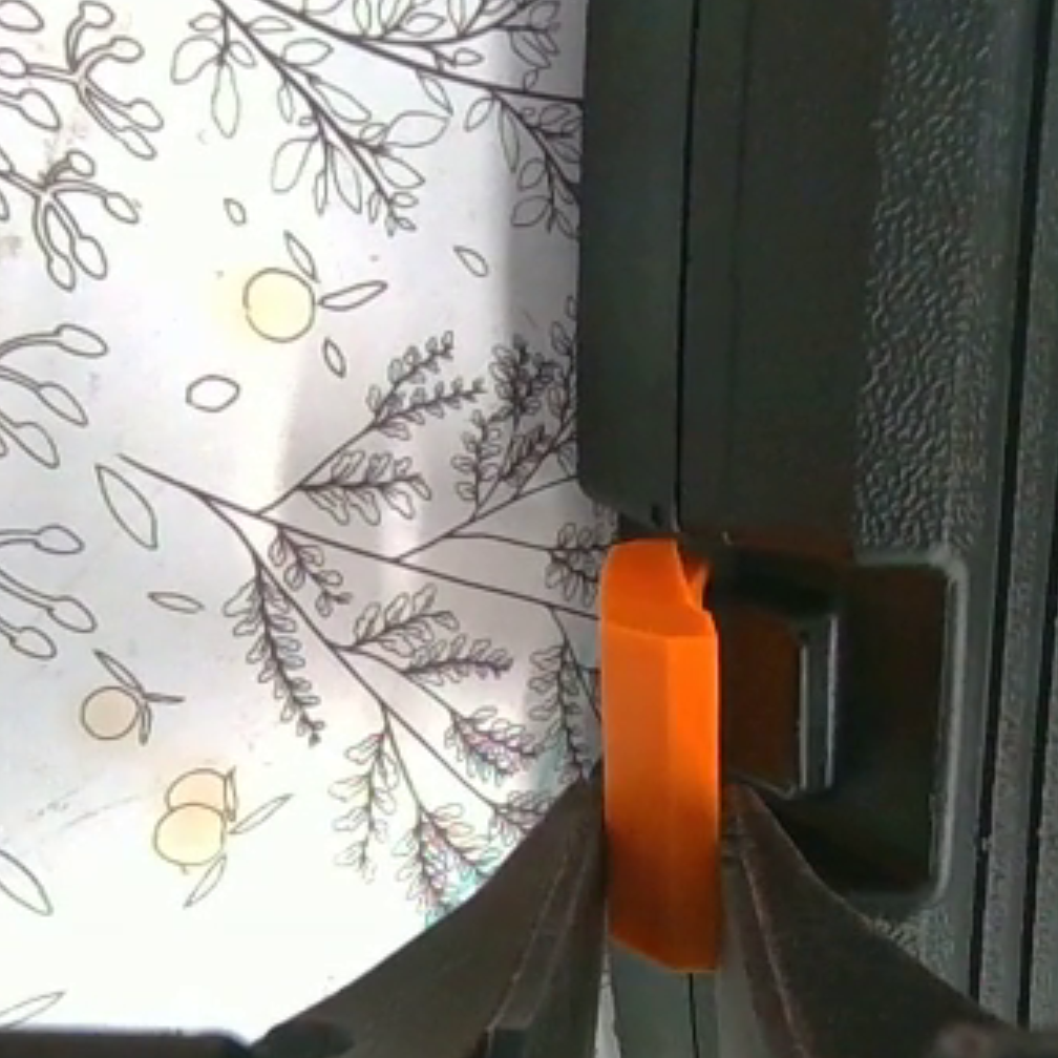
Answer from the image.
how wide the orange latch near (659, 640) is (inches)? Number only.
0.5

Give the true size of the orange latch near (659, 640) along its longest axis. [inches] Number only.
1.8

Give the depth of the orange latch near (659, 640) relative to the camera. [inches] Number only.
4.9

